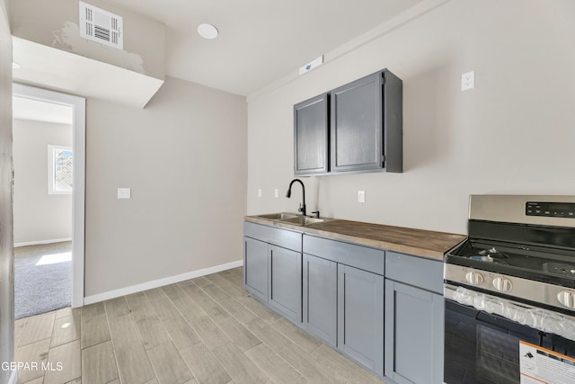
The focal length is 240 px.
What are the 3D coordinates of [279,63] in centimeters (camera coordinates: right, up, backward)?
(-9, 152, -283)

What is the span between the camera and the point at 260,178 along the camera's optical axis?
3639 millimetres

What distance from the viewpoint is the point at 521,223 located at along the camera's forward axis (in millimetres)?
1431

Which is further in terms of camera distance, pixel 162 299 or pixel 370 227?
pixel 162 299

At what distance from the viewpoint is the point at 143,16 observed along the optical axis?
6.71 ft

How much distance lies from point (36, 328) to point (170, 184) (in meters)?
1.81

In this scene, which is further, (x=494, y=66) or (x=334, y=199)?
(x=334, y=199)

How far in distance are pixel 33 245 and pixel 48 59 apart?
503 cm

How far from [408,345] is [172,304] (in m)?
2.33

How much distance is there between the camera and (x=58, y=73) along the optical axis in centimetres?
204

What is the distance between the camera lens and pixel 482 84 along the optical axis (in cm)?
164

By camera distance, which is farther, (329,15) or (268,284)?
(268,284)

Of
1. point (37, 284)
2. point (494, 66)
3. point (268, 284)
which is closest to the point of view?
point (494, 66)

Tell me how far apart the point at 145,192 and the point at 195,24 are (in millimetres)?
1961

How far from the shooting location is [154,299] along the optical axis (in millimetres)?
2730

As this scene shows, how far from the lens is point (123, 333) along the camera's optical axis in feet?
6.85

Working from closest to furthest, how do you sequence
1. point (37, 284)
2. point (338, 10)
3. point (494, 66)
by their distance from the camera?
point (494, 66) < point (338, 10) < point (37, 284)

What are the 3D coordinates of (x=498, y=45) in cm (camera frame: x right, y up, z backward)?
(139, 97, -158)

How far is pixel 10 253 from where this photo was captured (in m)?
1.57

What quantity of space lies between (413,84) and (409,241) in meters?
1.31

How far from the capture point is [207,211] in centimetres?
349

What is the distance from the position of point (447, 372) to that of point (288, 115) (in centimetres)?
281

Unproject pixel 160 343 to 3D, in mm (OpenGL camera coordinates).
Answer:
(-1042, -1237, -1959)
